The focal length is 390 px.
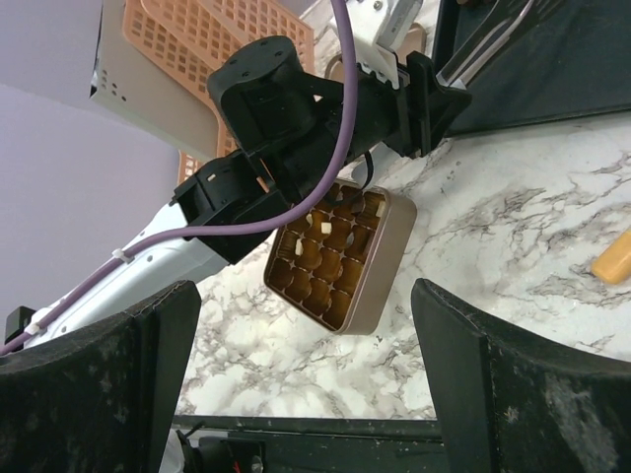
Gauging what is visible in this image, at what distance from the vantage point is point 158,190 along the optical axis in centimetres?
103.3

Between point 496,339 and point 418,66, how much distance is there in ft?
0.89

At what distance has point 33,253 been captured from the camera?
0.79 m

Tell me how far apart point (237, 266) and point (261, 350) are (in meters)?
0.18

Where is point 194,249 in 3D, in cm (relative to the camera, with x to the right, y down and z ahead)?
(-10.1, 0.9, 31.6)

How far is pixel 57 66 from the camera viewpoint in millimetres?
818

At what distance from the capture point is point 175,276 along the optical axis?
0.33 meters

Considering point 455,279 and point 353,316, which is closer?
point 455,279

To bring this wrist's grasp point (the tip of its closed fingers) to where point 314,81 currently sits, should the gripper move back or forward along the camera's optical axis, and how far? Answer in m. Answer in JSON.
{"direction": "forward", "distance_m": 0.132}

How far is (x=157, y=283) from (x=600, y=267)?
0.37 meters

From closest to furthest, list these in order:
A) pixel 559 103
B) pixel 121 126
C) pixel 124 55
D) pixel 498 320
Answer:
pixel 498 320, pixel 559 103, pixel 124 55, pixel 121 126

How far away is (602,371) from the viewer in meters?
0.06

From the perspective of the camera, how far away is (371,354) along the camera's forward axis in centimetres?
48.8

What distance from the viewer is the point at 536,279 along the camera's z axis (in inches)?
14.36

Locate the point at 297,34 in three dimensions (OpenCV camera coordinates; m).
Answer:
(-0.038, -0.362, 0.680)

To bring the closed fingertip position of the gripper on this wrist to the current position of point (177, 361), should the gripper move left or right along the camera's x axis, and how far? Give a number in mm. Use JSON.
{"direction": "left", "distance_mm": 40}

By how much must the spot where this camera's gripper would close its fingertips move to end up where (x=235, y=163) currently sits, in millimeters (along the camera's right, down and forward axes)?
(-65, -84, 178)

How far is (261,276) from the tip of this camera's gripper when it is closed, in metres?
0.55

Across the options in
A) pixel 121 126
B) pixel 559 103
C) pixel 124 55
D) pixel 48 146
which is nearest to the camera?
pixel 559 103

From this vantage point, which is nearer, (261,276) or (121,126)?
(261,276)

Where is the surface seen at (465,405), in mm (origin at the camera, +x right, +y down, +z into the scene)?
(36, 41, 95)

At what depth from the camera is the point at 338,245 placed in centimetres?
50.8

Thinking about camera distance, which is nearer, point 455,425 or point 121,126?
point 455,425

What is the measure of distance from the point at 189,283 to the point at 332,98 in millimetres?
211

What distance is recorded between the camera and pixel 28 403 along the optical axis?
6.2cm

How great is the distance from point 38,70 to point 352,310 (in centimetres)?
86.8

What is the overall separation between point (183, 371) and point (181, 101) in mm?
640
